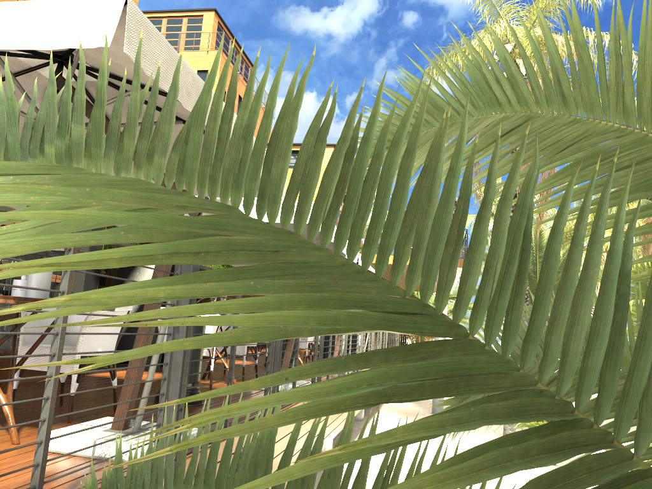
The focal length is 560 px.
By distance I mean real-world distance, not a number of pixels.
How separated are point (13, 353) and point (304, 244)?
3272mm

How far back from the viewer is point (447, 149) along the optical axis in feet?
5.43

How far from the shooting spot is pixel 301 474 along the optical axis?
315 millimetres

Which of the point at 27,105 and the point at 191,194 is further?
the point at 27,105

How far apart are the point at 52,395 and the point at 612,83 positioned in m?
1.88

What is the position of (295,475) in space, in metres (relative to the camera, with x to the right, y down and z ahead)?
(-0.02, 0.13, 0.31)

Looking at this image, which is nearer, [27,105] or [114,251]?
[114,251]

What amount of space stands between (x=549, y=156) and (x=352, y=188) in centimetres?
83

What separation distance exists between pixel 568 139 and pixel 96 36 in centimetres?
169

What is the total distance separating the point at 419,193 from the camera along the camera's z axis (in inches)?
25.5

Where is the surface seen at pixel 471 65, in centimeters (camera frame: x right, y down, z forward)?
(42, -48, 162)

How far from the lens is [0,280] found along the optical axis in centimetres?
330

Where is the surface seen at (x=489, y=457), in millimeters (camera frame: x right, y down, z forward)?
(88, 121, 305)

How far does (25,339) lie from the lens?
12.3 feet

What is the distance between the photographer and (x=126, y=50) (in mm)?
2099

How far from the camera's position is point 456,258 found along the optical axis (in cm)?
58

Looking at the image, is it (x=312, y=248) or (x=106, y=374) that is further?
(x=106, y=374)

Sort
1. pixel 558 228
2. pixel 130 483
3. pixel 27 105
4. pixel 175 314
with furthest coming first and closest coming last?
pixel 27 105 > pixel 130 483 > pixel 558 228 > pixel 175 314

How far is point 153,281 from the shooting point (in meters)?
0.46

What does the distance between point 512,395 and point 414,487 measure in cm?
22

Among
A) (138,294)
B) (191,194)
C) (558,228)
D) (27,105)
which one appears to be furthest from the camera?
(27,105)

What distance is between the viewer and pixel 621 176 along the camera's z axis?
109 centimetres

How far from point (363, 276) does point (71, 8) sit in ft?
6.82
